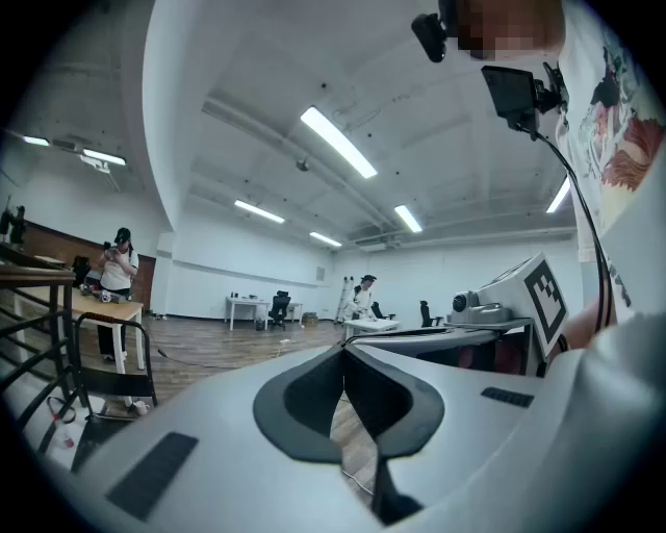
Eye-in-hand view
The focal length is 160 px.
what depth is point x=456, y=158 at
Measure in feet.
~7.3 ft
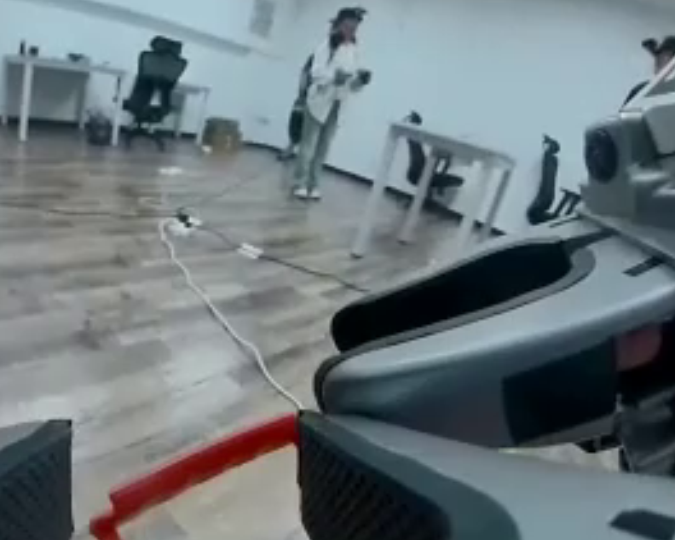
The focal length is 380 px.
what depth is point x=315, y=298 at
Measure in feet.
~5.3 ft
